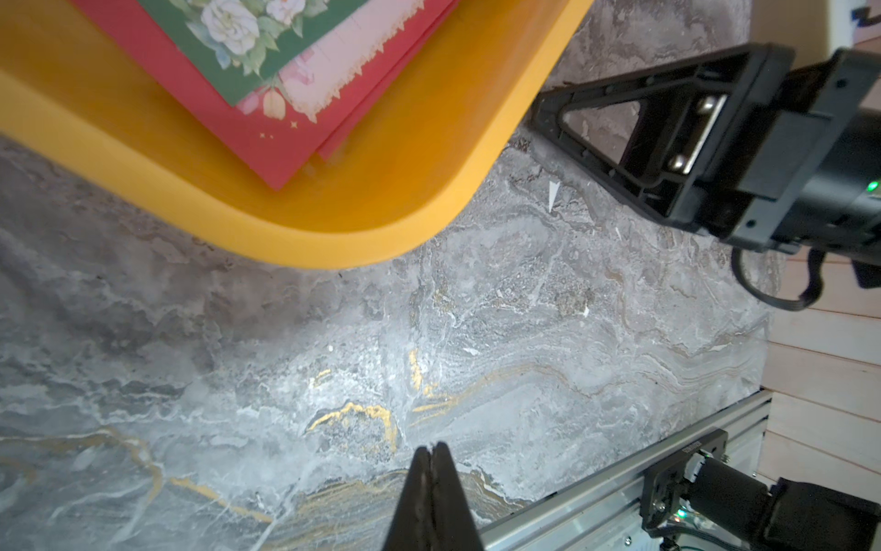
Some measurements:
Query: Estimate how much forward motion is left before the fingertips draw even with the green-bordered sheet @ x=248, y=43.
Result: Around 7.1 cm.
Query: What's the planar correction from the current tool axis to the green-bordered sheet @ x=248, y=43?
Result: 6.5 cm left, 10.9 cm up.
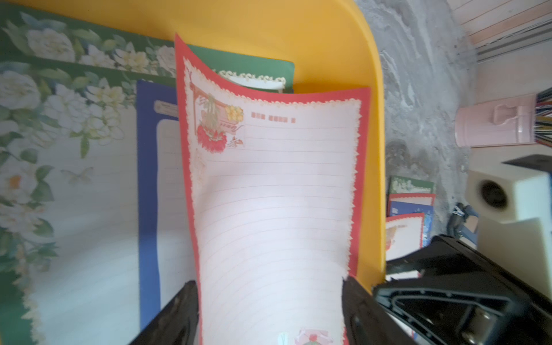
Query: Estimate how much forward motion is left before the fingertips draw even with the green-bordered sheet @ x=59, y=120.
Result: Around 3.5 cm.
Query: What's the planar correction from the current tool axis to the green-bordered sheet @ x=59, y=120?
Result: 10.5 cm left, 6.8 cm up.
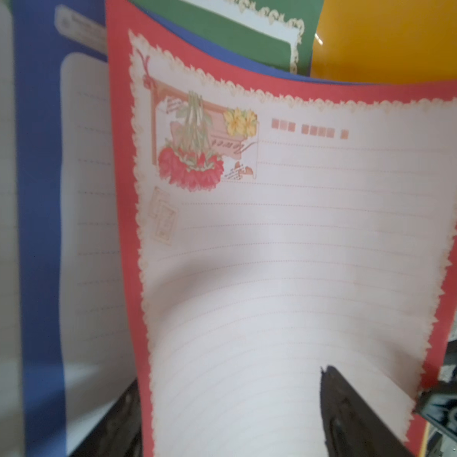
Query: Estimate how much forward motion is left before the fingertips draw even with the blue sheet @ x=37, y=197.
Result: Around 0.7 cm.
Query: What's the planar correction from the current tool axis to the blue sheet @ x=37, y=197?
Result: 5.7 cm left, 6.4 cm up.
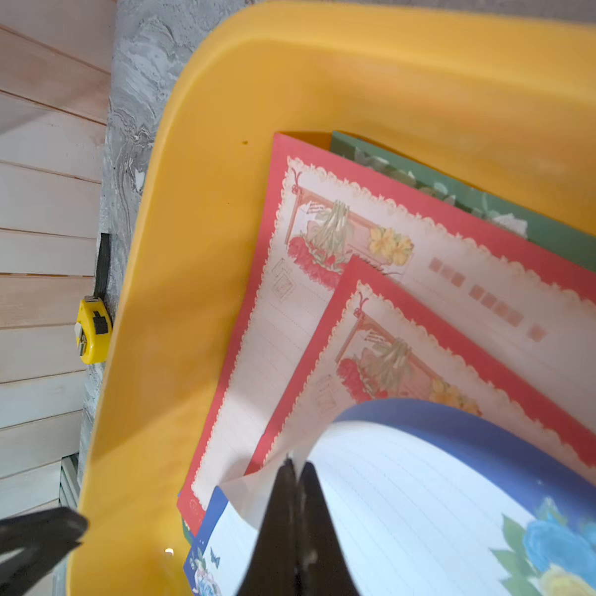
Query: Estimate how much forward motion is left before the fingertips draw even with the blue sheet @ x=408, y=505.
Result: Around 1.6 cm.
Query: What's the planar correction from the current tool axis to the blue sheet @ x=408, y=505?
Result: 4.0 cm right, 3.3 cm down.
